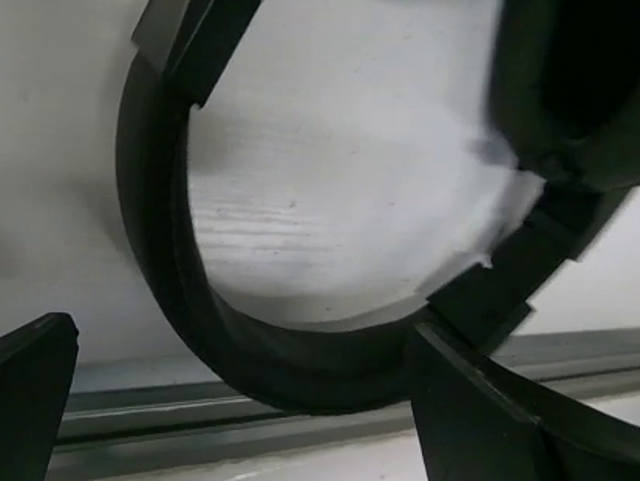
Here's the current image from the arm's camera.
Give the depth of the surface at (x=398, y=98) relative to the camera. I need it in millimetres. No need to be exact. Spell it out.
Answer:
one hundred ninety-four millimetres
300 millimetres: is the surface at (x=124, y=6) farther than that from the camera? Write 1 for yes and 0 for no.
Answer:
0
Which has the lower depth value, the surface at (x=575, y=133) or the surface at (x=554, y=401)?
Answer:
the surface at (x=554, y=401)
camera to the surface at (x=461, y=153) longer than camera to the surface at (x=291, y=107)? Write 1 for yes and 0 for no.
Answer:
1
